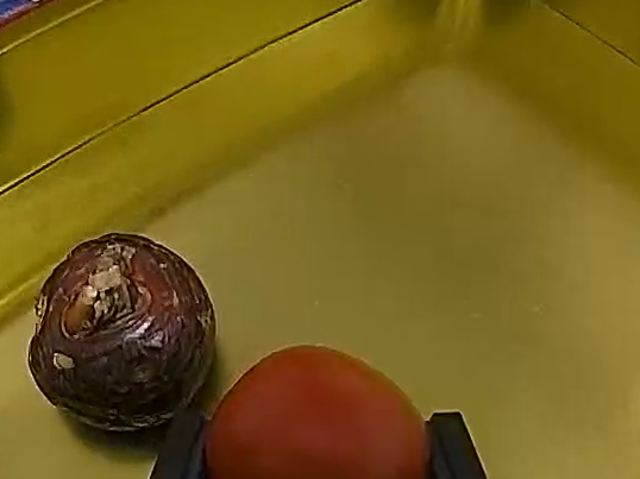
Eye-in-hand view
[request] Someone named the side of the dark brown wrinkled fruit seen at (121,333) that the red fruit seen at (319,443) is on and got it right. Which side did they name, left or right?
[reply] Right.
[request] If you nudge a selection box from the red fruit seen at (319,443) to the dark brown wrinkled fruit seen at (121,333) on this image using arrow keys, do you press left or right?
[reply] Left.
